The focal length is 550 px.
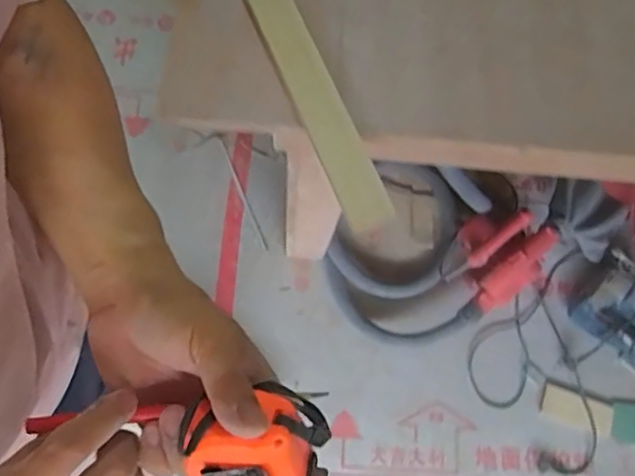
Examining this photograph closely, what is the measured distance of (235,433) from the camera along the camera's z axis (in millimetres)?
270

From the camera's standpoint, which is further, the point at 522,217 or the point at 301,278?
the point at 301,278

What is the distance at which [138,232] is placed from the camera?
331 millimetres

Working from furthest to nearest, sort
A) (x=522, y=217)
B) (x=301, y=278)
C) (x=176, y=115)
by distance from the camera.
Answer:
(x=301, y=278) → (x=522, y=217) → (x=176, y=115)

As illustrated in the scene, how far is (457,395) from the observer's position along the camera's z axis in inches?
50.17

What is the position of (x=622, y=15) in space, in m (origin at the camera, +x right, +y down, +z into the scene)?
(0.373, -0.272, 0.669)

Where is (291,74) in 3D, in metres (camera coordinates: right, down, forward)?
(-0.030, -0.188, 0.638)

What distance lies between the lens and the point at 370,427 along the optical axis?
4.114ft

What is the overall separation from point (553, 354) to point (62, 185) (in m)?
1.24

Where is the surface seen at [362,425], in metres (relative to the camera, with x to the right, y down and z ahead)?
(0.103, 0.426, 1.256)

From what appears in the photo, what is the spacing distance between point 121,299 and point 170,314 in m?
0.04

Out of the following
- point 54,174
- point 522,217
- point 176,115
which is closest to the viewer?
point 54,174

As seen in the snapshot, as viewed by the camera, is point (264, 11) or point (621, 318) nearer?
point (264, 11)

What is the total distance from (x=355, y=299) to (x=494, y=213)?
0.38m

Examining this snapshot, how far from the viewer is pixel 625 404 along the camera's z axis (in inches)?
49.93

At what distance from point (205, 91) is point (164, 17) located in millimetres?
980

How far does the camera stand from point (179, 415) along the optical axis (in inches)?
12.10

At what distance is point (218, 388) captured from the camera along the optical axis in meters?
0.28

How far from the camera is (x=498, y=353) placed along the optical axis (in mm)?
1312

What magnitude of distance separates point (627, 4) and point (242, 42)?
474 millimetres

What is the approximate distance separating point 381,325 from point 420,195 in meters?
0.37

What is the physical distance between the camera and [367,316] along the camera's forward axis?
130.1 cm
